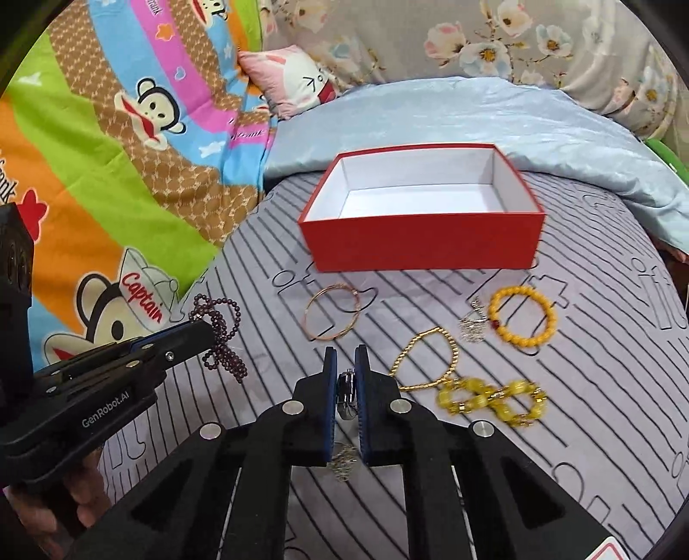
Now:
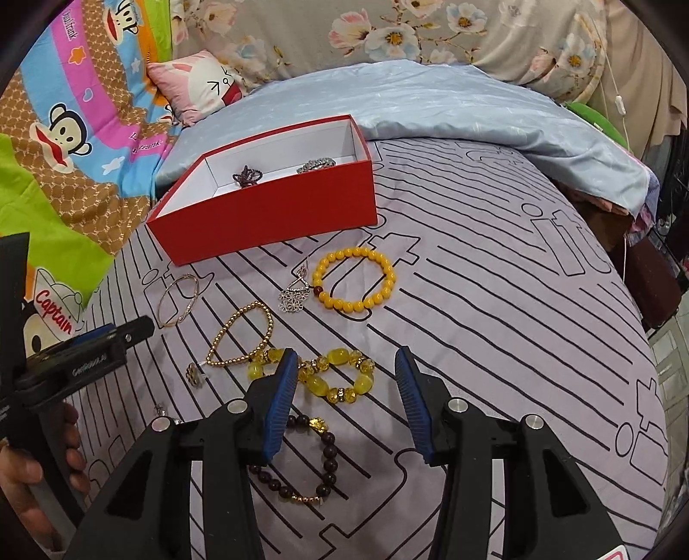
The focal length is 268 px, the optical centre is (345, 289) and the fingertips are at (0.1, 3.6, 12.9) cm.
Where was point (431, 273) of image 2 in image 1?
[578, 318]
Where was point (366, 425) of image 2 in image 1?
[538, 446]
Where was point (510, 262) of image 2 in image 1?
[627, 314]
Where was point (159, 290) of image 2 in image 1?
[301, 296]
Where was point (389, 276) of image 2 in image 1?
[551, 317]
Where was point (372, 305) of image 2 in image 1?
[540, 342]
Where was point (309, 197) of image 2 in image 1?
[488, 233]
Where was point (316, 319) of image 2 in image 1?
[496, 351]
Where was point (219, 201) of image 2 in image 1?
[393, 219]
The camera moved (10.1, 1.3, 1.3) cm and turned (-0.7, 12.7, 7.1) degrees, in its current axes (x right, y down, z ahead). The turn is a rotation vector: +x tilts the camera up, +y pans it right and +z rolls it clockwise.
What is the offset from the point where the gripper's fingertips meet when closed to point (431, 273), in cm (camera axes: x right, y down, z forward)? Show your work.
Same point in image 1: (578, 318)
Lens distortion: too large to triangulate
Depth ≈ 19.8 cm
Right of the camera ≈ 6.6 cm
Down from the camera ≈ -1.3 cm
Offset = (right, down, depth) - fingertips = (6.6, -1.3, 19.8) - (0.1, 3.6, 12.9) = (6.5, -4.9, 6.9) cm
Between the fingers? no
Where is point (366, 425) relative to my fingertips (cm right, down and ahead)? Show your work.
Same point in image 1: (538, 446)
Lens distortion: too large to triangulate
Depth ≈ 13.9 cm
Right of the camera ≈ 1.2 cm
Down from the camera ≈ 7.8 cm
Offset = (right, down, depth) - fingertips = (1.2, 7.8, 13.9) - (0.1, 3.6, 12.9) = (1.1, 4.2, 1.0) cm
Between the fingers? no
